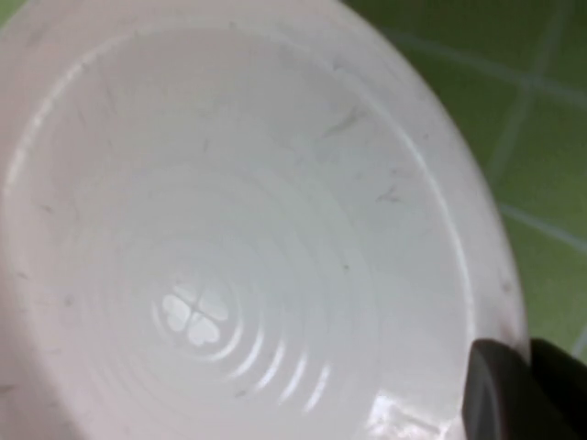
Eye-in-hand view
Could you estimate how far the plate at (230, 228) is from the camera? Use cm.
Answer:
17 centimetres.
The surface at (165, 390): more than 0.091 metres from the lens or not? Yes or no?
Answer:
Yes.
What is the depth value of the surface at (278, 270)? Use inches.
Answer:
6 inches.
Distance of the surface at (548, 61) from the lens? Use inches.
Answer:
7 inches.
